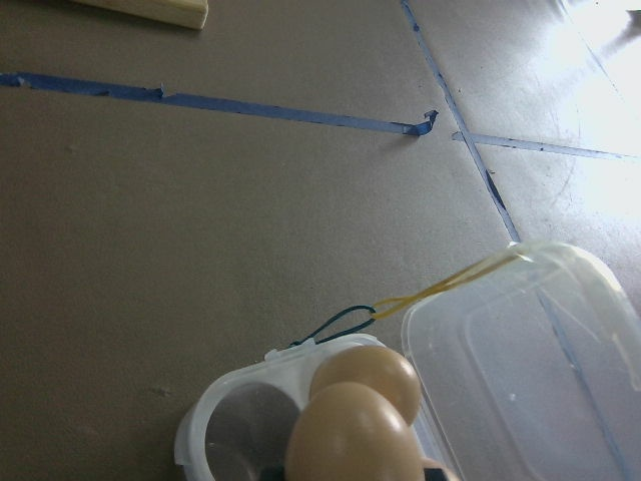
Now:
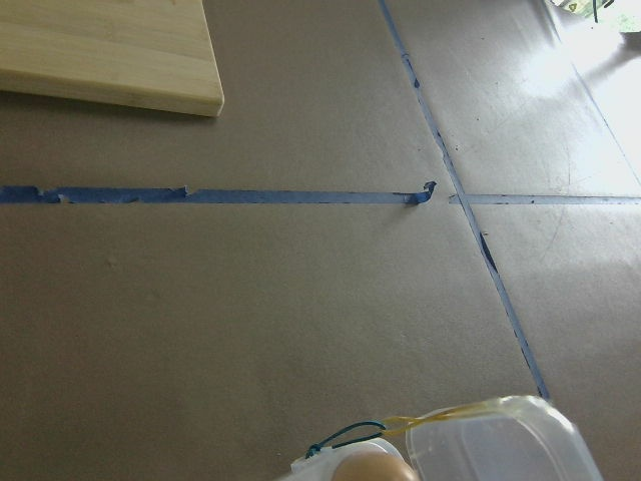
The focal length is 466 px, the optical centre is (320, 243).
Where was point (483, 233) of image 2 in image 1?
[489, 172]
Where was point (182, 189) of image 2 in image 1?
[158, 91]
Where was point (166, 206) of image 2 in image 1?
[139, 104]
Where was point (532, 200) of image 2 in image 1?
[541, 148]
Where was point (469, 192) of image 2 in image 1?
[473, 132]
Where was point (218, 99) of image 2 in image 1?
[202, 6]
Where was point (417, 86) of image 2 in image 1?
[416, 30]
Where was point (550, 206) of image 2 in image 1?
[560, 156]
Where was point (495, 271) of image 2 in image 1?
[503, 208]
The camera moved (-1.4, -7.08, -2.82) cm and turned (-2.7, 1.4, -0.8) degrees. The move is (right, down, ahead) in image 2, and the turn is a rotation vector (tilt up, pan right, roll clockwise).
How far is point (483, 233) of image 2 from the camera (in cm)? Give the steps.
Match in image 1: (489, 172)
Lens distortion: small
Without the rotation = (489, 172) rotated by (2.7, -1.4, 0.8) degrees = (479, 152)
Parallax in y = 152 − 233 = -81 px
Pixels from centre = 152 − 243 = -91 px
Depth = (focal length × move down − pixels from centre × move ahead) / parallax = (466 × (-7.08) − (-91) × (-2.82)) / (-81) = (-3299.28 − 256.62) / (-81) = -3555.9 / (-81) = 43.9 cm
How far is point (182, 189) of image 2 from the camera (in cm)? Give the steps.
Match in image 1: (158, 91)
Lens distortion: small
Without the rotation = (158, 91) rotated by (2.7, -1.4, 0.8) degrees = (145, 62)
Parallax in y = 62 − 189 = -127 px
Pixels from centre = 62 − 243 = -181 px
Depth = (focal length × move down − pixels from centre × move ahead) / parallax = (466 × (-7.08) − (-181) × (-2.82)) / (-127) = (-3299.28 − 510.42) / (-127) = -3809.7 / (-127) = 30.0 cm
